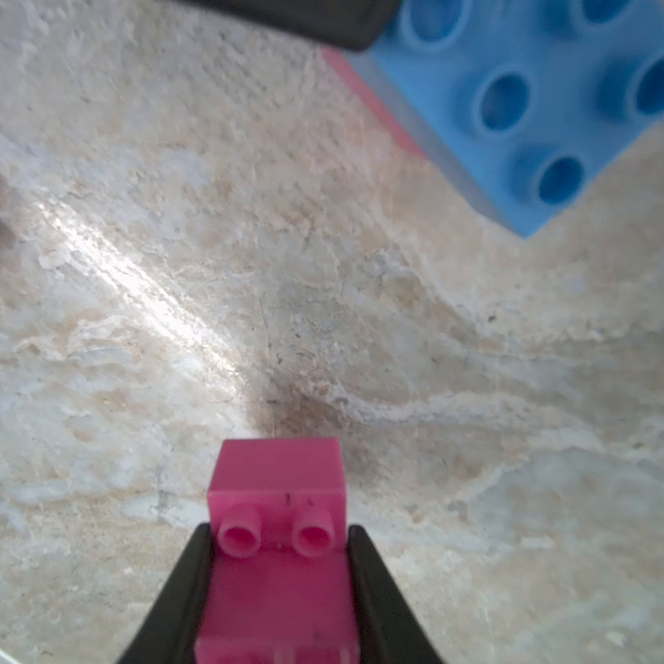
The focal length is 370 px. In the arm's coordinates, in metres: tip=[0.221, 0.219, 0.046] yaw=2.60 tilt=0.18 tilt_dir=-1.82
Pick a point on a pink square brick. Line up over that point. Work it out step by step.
Pink square brick: at (276, 487)
Where the gripper would land: (291, 545)
Error right in the picture ≈ -0.003 m
Error up in the picture ≈ 0.020 m
Picture right, in the arm's axes = (cos(yaw), sin(yaw)) = (cos(2.60), sin(2.60)) = (-0.857, 0.516)
Picture up, in the arm's axes = (-sin(yaw), cos(yaw)) = (-0.516, -0.857)
Move = error right * picture right + error up * picture up = -0.003 * (-0.857, 0.516) + 0.020 * (-0.516, -0.857) = (-0.008, -0.019) m
New position = tip + move = (0.221, 0.219) + (-0.008, -0.019) = (0.213, 0.200) m
Length of the move = sqrt((-0.008)^2 + (-0.019)^2) = 0.021 m
Lined up to begin with (within 0.02 m)? 0.021 >= 0.02, so no
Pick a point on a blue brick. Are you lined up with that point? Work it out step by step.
Blue brick: at (524, 88)
Where the gripper would land: (291, 545)
Error right in the picture ≈ 0.035 m
Error up in the picture ≈ 0.092 m
Picture right, in the arm's axes = (cos(yaw), sin(yaw)) = (cos(2.60), sin(2.60)) = (-0.857, 0.516)
Picture up, in the arm's axes = (-sin(yaw), cos(yaw)) = (-0.516, -0.857)
Move = error right * picture right + error up * picture up = 0.035 * (-0.857, 0.516) + 0.092 * (-0.516, -0.857) = (-0.077, -0.061) m
New position = tip + move = (0.221, 0.219) + (-0.077, -0.061) = (0.144, 0.158) m
Length of the move = sqrt((-0.077)^2 + (-0.061)^2) = 0.098 m
Lined up (within 0.02 m)? 0.098 >= 0.02, so no
